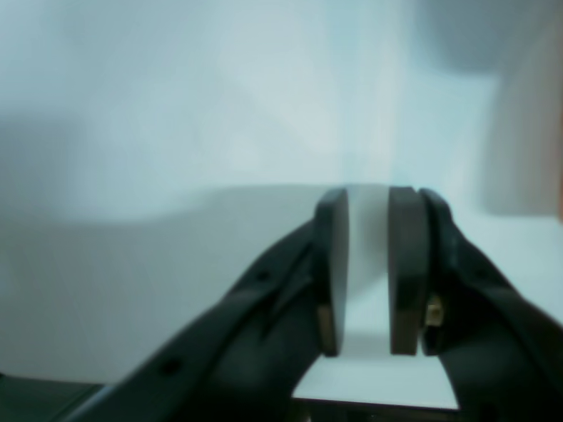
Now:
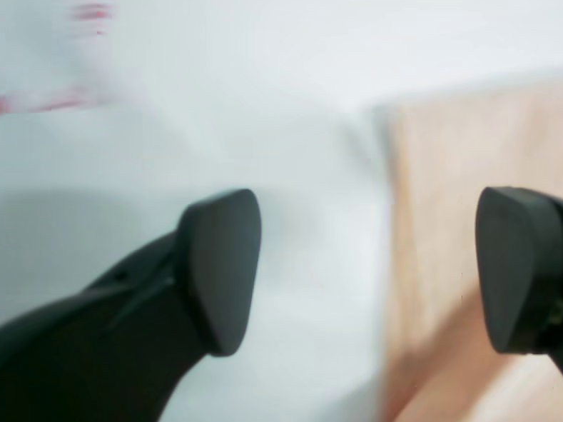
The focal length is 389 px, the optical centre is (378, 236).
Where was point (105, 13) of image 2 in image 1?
out of view
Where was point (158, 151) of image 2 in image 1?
out of view
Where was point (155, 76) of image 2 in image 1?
out of view
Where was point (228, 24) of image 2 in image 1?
out of view
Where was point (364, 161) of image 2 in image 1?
out of view
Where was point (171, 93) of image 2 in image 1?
out of view
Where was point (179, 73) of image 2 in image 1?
out of view
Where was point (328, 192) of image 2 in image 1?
out of view
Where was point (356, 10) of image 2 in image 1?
out of view
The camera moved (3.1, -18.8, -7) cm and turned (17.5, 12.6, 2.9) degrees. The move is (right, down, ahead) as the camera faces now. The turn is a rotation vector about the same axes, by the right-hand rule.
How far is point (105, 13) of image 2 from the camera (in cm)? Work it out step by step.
Same point in image 1: out of view, so can't triangulate
Estimated depth: about 17.4 cm
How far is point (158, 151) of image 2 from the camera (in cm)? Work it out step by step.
Same point in image 1: out of view, so can't triangulate
Estimated depth: about 17.5 cm
